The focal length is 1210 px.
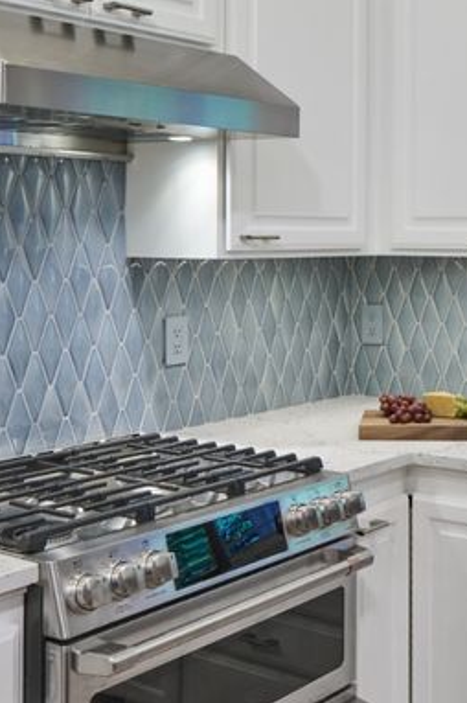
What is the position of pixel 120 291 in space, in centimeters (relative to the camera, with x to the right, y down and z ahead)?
(-28, -15, 299)

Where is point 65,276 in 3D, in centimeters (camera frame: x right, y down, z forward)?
(-39, -17, 283)

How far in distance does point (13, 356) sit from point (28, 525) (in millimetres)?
719

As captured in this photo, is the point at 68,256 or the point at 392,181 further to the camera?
the point at 392,181

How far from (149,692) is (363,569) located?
2.68ft

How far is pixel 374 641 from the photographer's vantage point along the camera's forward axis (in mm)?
2851

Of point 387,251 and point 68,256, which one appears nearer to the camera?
point 68,256

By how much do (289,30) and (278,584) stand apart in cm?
139

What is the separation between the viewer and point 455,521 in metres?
2.92

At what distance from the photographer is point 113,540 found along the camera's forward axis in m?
2.04

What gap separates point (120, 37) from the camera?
2382 millimetres

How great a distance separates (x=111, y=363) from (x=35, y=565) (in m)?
1.09

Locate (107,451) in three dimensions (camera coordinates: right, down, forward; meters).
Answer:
(-0.29, 0.23, 2.77)

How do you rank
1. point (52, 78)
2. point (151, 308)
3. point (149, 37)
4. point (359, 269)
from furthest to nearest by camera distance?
point (359, 269)
point (151, 308)
point (149, 37)
point (52, 78)

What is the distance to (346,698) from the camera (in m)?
2.63

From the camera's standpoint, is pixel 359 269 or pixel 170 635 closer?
pixel 170 635

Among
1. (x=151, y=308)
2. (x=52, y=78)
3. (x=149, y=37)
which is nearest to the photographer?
(x=52, y=78)

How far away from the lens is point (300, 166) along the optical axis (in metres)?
3.06

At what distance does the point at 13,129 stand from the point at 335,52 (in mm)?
1008

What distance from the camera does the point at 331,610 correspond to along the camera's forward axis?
2564 millimetres

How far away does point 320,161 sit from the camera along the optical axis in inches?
123

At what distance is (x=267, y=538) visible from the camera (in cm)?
234

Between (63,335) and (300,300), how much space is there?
101 centimetres
